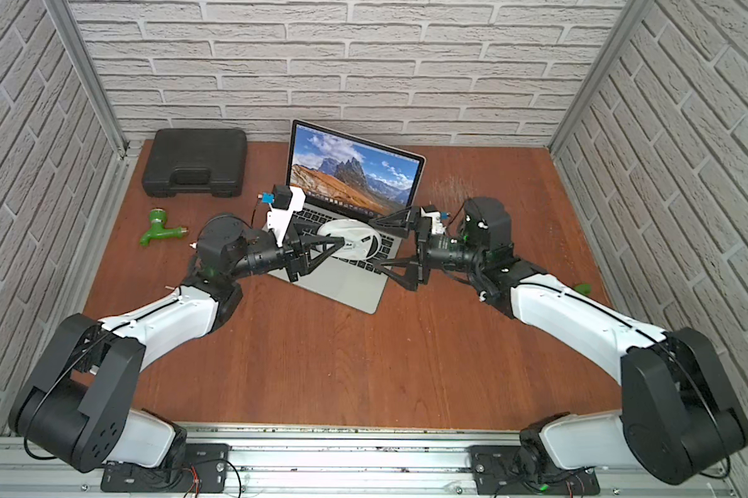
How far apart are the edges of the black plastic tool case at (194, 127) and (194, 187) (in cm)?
17.5
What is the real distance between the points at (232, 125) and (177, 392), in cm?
66.5
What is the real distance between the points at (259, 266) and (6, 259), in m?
0.472
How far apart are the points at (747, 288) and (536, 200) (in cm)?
45.5
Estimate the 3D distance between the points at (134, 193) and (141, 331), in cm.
69.8
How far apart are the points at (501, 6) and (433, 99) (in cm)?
26.6
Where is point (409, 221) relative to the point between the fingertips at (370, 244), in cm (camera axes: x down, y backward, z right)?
-4.6, 7.5, 5.3
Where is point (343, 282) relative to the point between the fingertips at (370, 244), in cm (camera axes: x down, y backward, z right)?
9.8, -16.5, -3.6
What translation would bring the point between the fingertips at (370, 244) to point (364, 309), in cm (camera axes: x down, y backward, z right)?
14.8, -13.0, 0.4
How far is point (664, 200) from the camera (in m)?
0.882
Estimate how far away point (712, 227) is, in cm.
77.0
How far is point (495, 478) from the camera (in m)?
0.746
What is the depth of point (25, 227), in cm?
86.5
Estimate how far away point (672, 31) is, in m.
0.867
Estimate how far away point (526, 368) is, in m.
0.867
